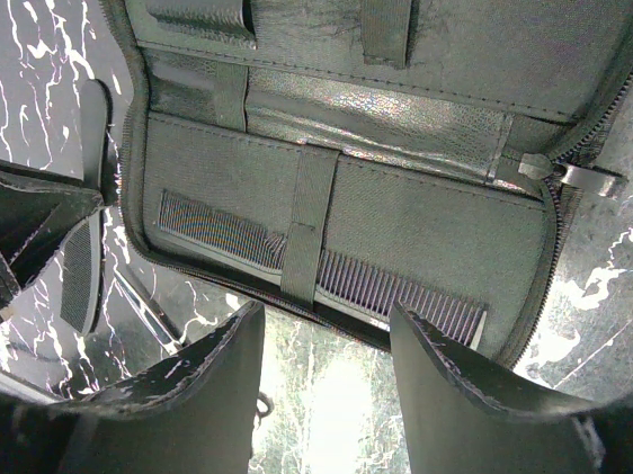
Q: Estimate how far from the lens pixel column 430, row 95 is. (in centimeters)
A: 17.1
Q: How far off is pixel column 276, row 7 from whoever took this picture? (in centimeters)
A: 17.9
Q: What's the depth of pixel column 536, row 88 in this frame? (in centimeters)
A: 15.3
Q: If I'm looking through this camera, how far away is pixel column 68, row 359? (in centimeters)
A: 38.6
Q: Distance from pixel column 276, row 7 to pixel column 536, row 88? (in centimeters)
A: 10.4
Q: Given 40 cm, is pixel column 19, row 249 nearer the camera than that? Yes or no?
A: Yes.
